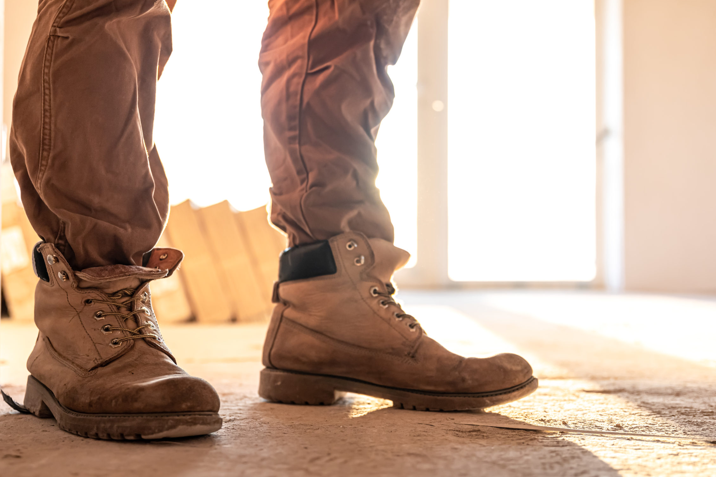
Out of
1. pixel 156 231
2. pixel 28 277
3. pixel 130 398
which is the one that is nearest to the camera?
pixel 130 398

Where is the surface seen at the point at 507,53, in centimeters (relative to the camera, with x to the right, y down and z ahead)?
(101, -125, 426)

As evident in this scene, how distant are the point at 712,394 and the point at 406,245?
310cm

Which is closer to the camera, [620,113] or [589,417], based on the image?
[589,417]

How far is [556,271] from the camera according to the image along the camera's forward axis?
13.9 feet

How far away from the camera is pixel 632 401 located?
820mm

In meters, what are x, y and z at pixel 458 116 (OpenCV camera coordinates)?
(0.67, -0.81, 4.22)

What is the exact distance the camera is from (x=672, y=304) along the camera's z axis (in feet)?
9.49

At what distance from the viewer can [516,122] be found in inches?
167

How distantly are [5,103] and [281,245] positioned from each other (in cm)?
165

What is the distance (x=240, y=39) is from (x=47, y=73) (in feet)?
9.86

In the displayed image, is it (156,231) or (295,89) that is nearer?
(156,231)

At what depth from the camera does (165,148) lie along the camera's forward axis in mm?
3416

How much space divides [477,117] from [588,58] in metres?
0.92

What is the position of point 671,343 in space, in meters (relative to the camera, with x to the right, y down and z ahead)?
(0.75, 0.25, 1.51)

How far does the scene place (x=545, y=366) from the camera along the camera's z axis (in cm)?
117

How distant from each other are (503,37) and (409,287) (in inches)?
71.2

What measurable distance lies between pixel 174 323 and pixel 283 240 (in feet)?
1.55

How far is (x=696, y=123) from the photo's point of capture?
155 inches

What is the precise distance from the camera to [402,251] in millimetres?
873

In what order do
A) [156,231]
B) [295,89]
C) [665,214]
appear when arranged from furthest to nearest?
[665,214] > [295,89] > [156,231]

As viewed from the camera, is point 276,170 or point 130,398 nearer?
point 130,398

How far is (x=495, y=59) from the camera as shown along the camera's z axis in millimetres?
4254
